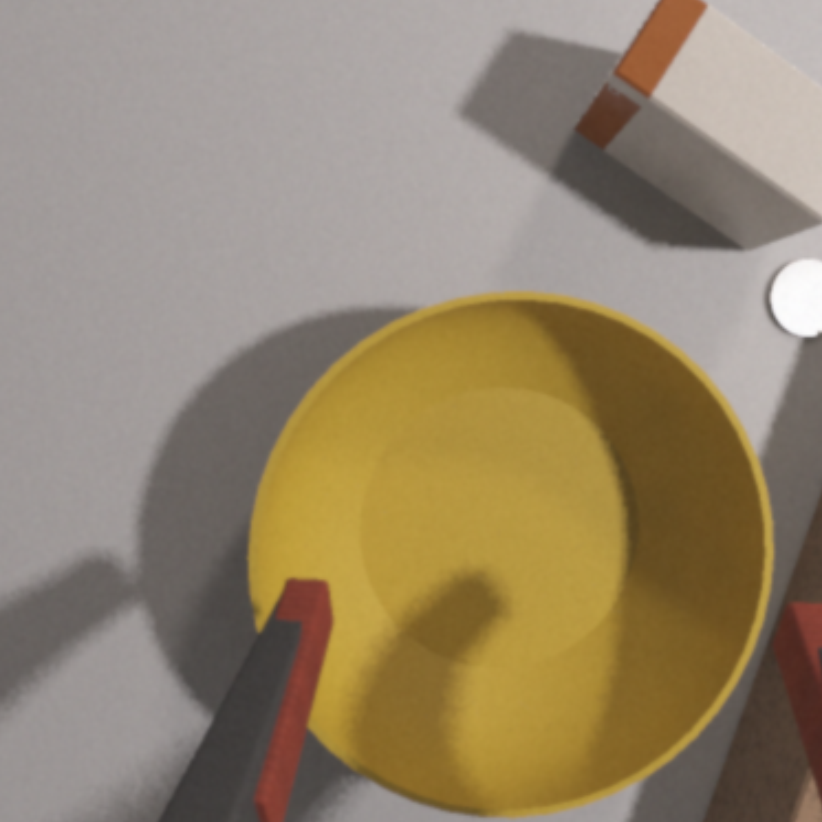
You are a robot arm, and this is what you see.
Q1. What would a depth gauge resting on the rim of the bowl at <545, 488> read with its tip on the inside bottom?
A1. 0.03 meters

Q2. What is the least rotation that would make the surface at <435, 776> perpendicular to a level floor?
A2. 10 degrees

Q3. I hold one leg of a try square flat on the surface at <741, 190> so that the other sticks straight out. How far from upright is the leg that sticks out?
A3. 90 degrees

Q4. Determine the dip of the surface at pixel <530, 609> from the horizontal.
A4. 0 degrees

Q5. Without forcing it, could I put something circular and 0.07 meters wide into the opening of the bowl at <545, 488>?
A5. yep

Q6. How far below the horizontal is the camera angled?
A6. 87 degrees

